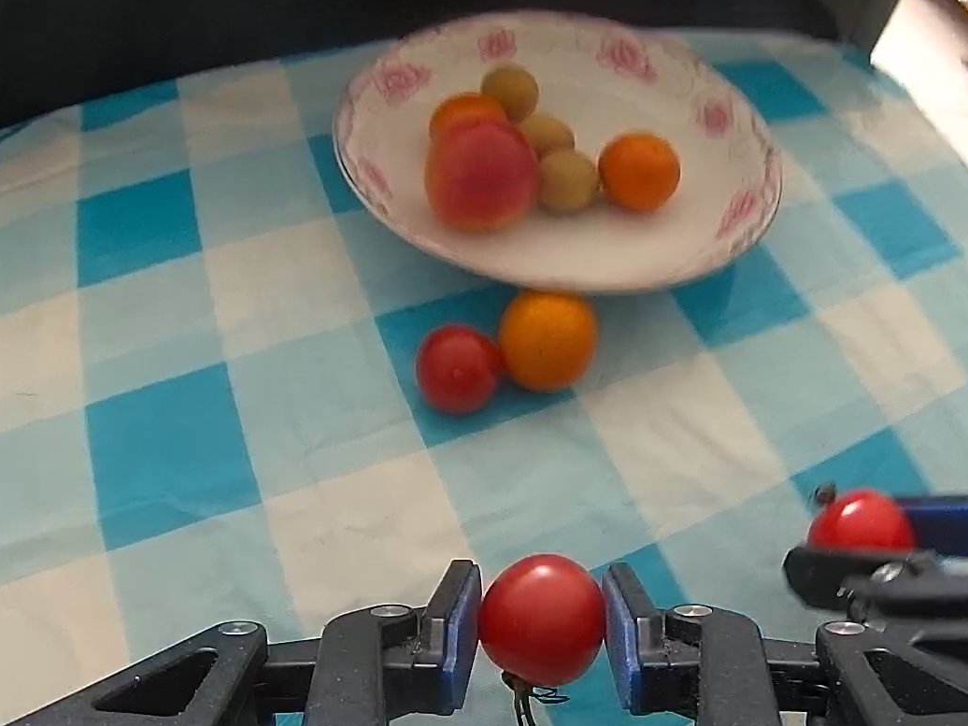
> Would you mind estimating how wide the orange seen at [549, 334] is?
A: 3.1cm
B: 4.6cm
A: 3.1cm
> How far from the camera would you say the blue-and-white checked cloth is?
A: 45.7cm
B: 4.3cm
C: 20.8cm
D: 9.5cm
C: 20.8cm
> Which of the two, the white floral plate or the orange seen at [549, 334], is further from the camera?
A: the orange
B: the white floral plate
B: the white floral plate
